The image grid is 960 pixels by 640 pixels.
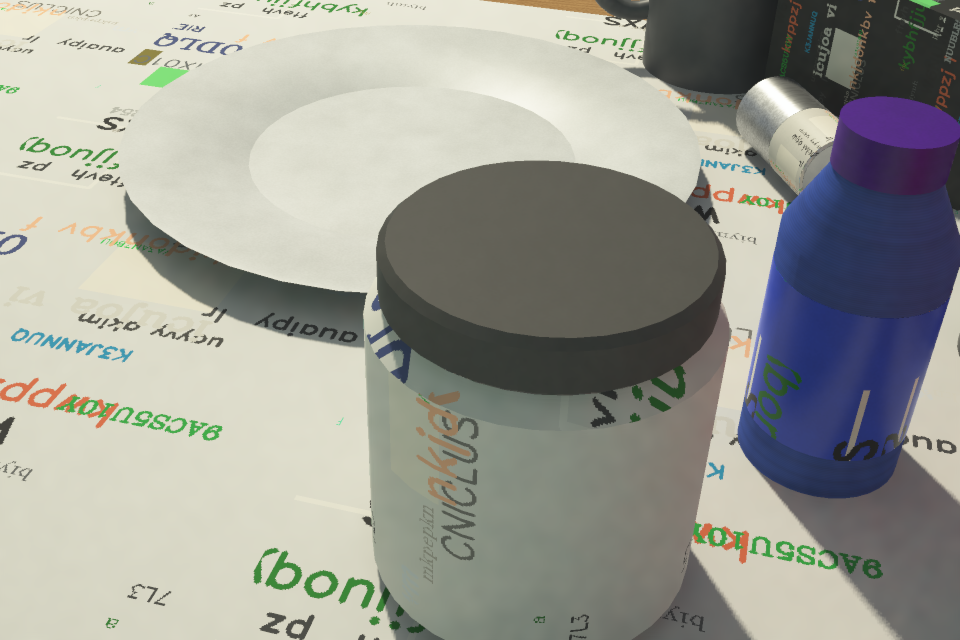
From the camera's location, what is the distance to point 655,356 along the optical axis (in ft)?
0.787

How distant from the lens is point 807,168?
464 millimetres

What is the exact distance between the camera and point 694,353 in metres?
0.250

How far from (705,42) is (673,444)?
0.347m

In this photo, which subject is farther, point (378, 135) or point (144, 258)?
point (378, 135)

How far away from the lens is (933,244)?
297 millimetres

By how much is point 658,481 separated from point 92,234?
10.94 inches

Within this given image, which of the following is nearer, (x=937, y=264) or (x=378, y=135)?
(x=937, y=264)

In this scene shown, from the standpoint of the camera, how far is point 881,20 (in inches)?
19.11

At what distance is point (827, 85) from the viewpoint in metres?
0.522

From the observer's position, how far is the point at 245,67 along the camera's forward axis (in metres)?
0.549

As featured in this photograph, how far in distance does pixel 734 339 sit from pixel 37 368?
23.6 cm

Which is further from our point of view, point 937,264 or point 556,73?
point 556,73

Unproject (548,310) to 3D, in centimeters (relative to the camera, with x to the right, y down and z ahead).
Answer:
(1.4, -0.2, 24.0)

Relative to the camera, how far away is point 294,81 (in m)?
0.547

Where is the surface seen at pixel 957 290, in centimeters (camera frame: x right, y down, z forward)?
(17.9, -1.1, 43.3)
